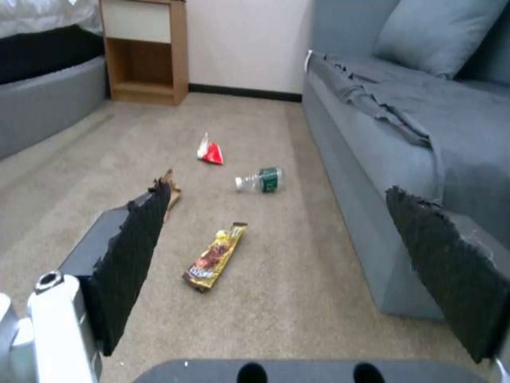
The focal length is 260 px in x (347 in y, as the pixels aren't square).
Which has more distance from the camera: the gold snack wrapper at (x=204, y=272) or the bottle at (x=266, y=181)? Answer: the bottle
